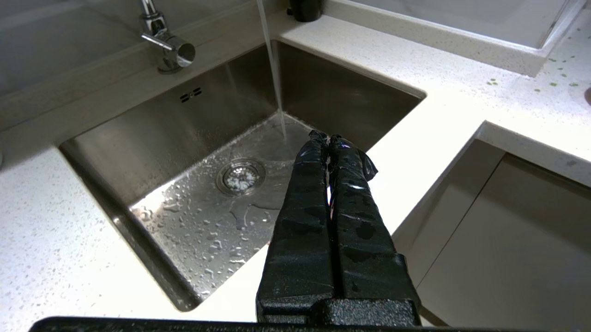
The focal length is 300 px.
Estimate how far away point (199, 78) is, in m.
0.626
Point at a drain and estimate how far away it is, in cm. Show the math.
Location: (241, 174)
Endpoints: (216, 177), (264, 177)
Apparent size = 264 − 216 = 48 px
True size ≈ 11.2 cm
Distance from the camera = focal length × true size ÷ apparent size = 300 × 11.2 ÷ 48 = 70.0 cm
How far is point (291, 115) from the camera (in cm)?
83.5
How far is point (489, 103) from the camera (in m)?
0.495
